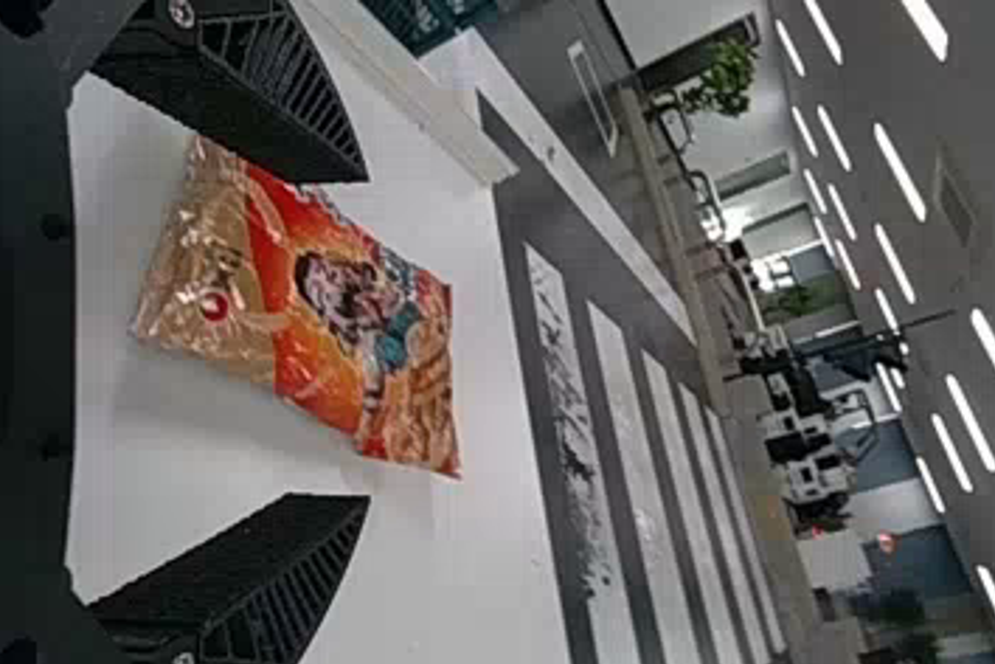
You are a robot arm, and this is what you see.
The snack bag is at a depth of 0.313 m.
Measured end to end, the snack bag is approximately 0.187 m.
